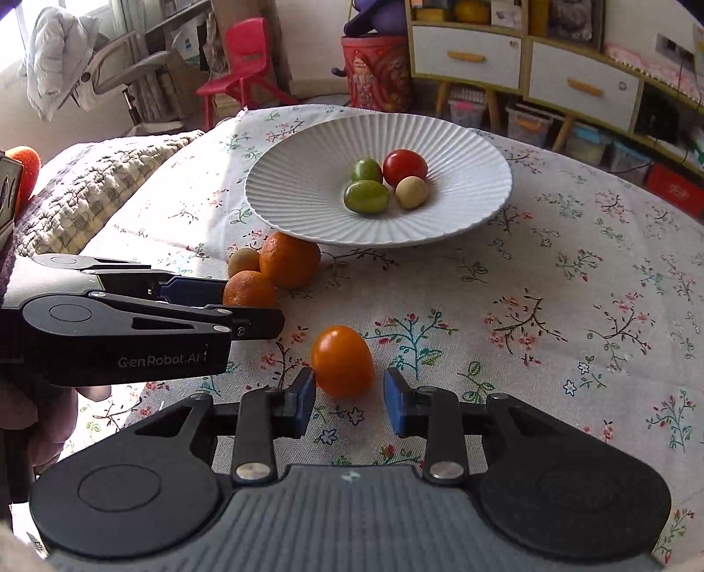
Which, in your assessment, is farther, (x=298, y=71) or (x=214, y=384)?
(x=298, y=71)

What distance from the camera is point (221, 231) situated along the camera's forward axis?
26.8 cm

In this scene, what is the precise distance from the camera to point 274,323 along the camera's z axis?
0.605ft

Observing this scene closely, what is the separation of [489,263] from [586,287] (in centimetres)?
7.9

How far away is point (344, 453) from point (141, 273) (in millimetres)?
149

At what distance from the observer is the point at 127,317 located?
9.8 cm

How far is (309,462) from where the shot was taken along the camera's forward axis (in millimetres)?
150

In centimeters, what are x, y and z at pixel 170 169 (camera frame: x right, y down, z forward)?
(-23.5, -17.1, 36.0)

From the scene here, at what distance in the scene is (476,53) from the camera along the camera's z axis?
748 millimetres

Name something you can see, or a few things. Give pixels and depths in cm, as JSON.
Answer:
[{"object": "red chair", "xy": [242, 61], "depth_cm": 112.9}, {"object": "small orange tomato", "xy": [343, 361], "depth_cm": 13.7}]

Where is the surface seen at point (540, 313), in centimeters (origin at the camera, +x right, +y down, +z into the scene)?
(12.4, 0.9, 18.6)

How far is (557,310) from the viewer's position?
0.609 ft

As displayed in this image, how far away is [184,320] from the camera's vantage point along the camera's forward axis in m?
0.117

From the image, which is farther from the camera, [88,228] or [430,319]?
[88,228]

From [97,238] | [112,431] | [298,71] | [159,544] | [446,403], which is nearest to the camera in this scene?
[159,544]

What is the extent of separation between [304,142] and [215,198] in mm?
108

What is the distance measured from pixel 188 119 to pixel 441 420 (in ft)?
6.987

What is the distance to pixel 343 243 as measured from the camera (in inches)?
6.97
